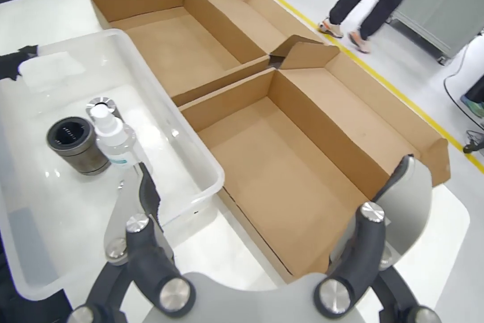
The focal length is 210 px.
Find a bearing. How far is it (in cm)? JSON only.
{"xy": [75, 145], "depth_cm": 24.2}
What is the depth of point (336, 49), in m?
0.51
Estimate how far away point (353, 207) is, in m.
0.36
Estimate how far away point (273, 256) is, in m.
0.27
